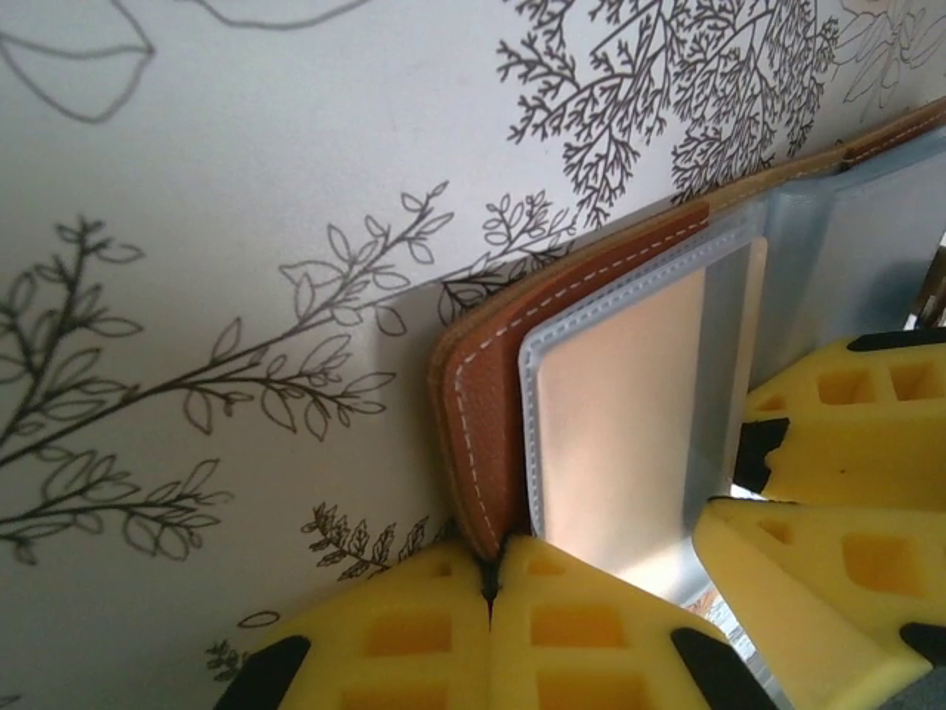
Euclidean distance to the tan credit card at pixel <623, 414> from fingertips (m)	0.033
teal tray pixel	can't see any teal tray
